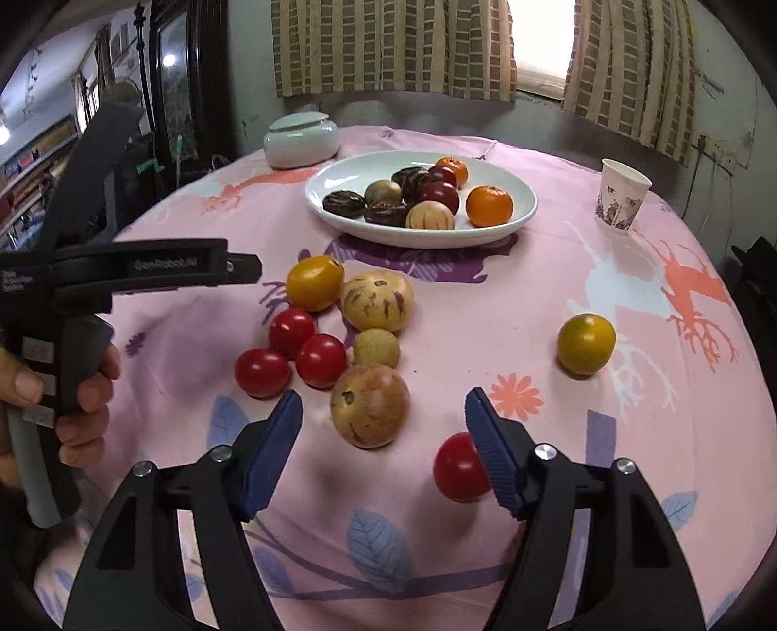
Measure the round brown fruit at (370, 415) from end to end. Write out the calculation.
Physical size ≈ 4.0 cm
Opposite edges: (370, 364), (370, 448)
Apparent size = 448 - 364 = 84 px
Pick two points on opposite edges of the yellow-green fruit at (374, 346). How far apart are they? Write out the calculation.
Physical size ≈ 2.6 cm
Opposite edges: (353, 345), (399, 349)
Apparent size = √((399 - 353)² + (349 - 345)²) = 46 px
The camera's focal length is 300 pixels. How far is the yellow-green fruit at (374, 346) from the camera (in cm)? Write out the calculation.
Distance from the camera = focal length × physical size / apparent size = 300 × 2.6 / 46 = 17.0 cm
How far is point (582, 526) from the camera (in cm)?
9.9
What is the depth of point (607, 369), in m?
0.161
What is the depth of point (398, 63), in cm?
69.1
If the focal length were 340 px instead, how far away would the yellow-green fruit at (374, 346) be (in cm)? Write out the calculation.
Distance from the camera = focal length × physical size / apparent size = 340 × 2.6 / 46 = 19.2 cm
